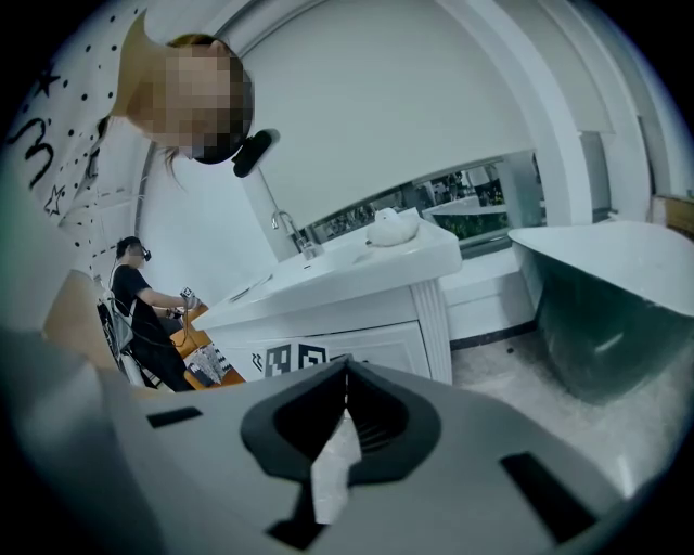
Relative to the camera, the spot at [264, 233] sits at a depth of 82.7cm.
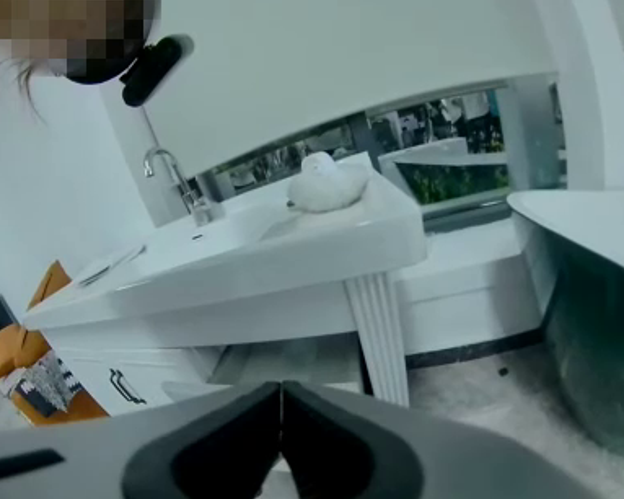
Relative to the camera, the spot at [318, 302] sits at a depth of 26.5cm.
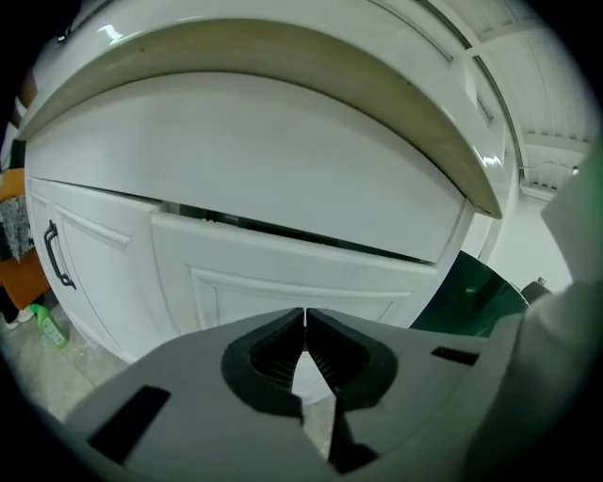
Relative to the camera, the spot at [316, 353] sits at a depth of 9.2cm.
